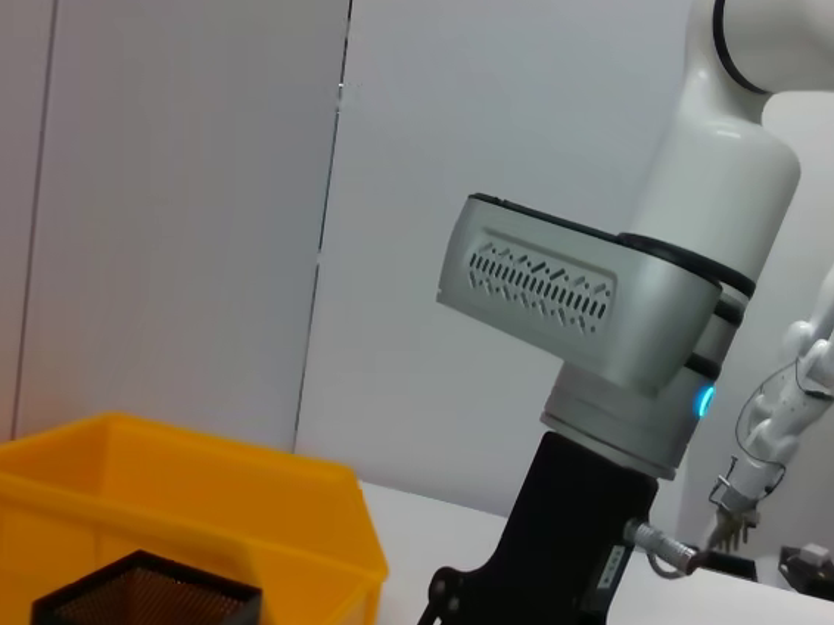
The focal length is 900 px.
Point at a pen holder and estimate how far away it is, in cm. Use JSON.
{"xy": [148, 594], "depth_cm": 44.2}
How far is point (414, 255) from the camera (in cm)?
93.3
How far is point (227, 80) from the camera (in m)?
0.724
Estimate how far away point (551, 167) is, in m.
0.896
